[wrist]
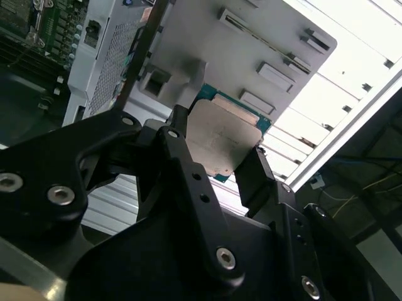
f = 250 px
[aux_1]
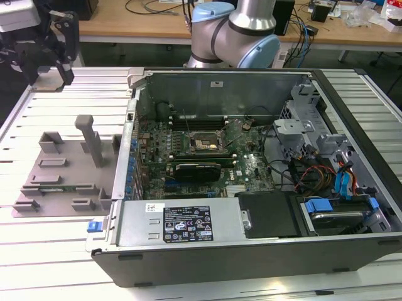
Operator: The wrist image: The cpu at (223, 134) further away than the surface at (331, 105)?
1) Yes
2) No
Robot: 2
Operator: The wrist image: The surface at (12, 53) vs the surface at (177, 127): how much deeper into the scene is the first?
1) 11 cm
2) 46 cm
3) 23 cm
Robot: 3
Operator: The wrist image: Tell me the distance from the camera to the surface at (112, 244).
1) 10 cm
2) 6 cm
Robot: 2
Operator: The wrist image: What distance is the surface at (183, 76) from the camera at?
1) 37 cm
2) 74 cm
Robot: 1
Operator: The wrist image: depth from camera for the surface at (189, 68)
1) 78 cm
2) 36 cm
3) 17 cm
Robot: 2
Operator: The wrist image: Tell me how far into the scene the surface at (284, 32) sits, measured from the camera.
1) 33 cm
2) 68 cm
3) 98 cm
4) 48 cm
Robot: 1
